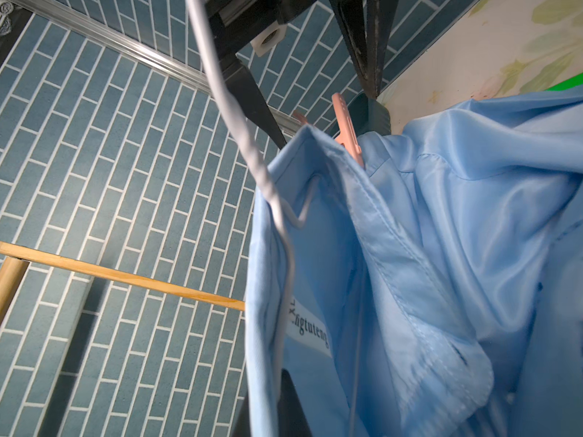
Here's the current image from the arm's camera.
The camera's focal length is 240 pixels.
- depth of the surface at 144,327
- 54.1 cm from the camera.
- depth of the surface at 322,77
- 66.1 cm from the camera.
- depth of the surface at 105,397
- 47.4 cm from the camera.
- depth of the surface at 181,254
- 61.7 cm from the camera.
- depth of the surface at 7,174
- 48.5 cm from the camera.
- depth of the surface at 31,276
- 46.4 cm from the camera.
